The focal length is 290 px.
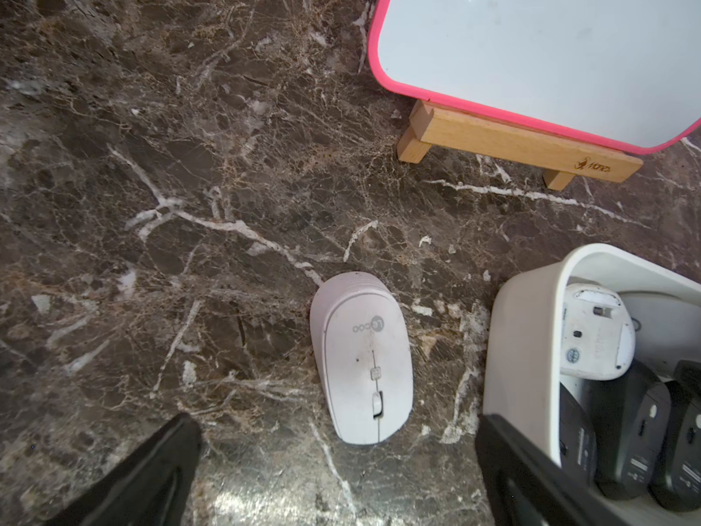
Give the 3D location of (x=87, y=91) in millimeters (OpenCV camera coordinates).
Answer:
(-160, -97, 171)

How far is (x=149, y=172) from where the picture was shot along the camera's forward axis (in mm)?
175

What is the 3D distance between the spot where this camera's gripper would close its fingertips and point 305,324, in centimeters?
10.0

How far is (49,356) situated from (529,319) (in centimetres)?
26.7

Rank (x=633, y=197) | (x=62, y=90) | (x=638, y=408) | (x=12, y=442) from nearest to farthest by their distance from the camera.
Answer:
(x=12, y=442), (x=62, y=90), (x=638, y=408), (x=633, y=197)

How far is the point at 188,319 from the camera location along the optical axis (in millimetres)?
168

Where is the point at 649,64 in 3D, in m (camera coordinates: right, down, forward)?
(0.190, -0.118, 0.196)

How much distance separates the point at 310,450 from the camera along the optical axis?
17.9 centimetres

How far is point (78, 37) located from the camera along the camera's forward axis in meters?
0.17

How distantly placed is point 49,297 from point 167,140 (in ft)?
0.34

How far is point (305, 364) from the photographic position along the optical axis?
187 mm

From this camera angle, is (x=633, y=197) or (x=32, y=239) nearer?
(x=32, y=239)

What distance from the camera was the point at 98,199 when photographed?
0.16 metres

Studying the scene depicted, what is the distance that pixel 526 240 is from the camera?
0.873 ft

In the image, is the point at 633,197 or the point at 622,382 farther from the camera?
the point at 633,197

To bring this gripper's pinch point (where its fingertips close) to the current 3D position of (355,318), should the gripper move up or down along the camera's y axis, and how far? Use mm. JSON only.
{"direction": "up", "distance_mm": 20}

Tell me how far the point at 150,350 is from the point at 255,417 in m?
0.07

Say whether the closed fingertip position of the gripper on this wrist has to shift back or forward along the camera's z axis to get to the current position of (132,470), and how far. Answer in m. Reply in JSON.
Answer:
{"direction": "back", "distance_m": 0.031}

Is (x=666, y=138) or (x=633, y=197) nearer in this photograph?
(x=666, y=138)

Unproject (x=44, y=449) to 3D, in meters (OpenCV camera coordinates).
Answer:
(-0.151, 0.086, 0.137)

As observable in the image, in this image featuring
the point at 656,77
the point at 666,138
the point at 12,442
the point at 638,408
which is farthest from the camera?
the point at 666,138

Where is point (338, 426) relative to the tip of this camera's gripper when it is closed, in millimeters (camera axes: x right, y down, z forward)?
(-3, 39, 76)

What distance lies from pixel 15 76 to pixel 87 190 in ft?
0.24

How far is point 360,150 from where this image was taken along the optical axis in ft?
0.75

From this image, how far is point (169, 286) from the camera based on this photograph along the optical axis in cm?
16.8

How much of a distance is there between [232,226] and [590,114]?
0.26 meters

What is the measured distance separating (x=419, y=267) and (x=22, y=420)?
0.24 m
